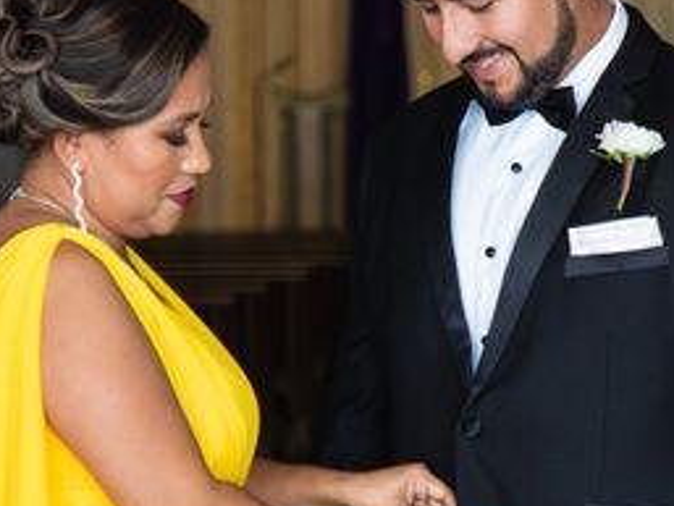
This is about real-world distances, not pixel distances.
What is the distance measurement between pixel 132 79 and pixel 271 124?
16.1m

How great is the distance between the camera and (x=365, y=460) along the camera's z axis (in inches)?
107

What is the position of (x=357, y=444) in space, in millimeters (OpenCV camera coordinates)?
(23, 208, 2706)

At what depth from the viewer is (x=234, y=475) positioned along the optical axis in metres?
2.60

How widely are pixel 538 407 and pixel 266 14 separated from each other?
1635 cm

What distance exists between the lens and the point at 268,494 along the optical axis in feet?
8.84

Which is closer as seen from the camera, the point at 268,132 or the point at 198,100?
the point at 198,100

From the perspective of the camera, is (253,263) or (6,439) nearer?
(6,439)

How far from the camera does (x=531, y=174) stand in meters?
2.59

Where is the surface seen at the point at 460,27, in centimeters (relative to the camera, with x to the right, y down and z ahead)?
(12, -22, 243)

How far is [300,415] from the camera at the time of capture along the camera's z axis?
33.6 feet

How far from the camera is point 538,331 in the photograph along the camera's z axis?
249cm

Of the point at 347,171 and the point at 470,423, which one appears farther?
the point at 347,171

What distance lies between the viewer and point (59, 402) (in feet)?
7.93

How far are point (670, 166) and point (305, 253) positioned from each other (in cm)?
1081

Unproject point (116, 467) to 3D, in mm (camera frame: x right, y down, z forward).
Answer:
(-212, 207, 2412)

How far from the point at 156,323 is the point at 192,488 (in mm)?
190

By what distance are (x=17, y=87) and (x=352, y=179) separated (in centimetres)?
1586

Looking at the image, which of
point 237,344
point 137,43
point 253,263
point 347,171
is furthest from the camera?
point 347,171

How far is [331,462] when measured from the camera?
2.72m

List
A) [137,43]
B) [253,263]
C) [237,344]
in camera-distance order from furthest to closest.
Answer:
[253,263] → [237,344] → [137,43]

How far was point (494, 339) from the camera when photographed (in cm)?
250

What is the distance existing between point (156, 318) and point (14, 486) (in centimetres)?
22
